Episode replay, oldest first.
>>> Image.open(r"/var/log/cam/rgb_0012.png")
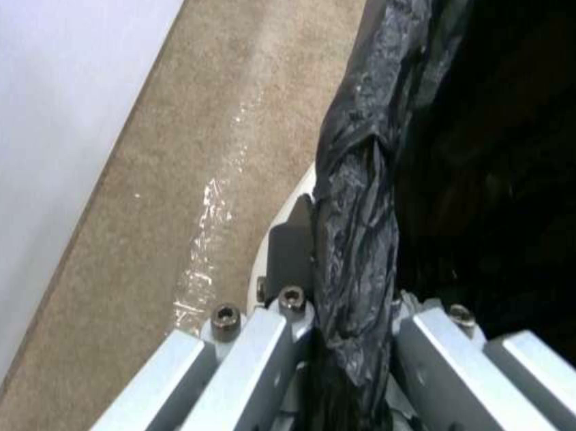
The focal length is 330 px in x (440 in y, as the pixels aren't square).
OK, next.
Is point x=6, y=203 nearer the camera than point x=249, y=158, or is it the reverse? point x=6, y=203
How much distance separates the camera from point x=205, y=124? approximately 51.7 centimetres
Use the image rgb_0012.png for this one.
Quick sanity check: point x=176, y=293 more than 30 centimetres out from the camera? yes
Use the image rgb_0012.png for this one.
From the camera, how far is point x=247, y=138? approximately 51.6 centimetres
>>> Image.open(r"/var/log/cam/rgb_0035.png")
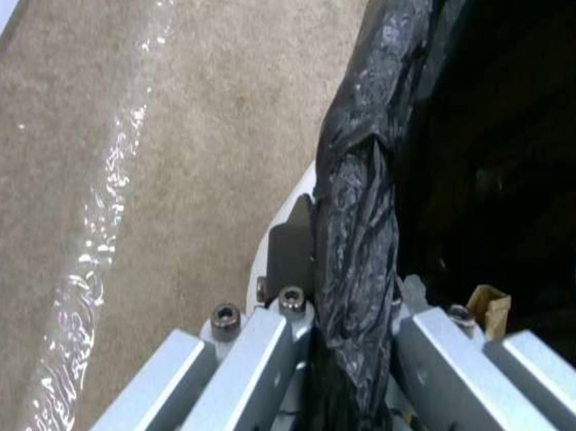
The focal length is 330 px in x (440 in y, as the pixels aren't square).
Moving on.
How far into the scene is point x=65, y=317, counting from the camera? approximately 34.0 centimetres
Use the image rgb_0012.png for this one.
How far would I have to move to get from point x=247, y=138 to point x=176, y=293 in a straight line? approximately 20.7 centimetres
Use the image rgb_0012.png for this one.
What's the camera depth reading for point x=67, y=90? approximately 35.5 centimetres
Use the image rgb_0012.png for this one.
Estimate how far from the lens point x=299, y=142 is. approximately 52.5 centimetres
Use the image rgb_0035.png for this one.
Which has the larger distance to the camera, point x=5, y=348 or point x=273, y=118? point x=273, y=118
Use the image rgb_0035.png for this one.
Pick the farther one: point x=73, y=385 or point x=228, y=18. point x=228, y=18
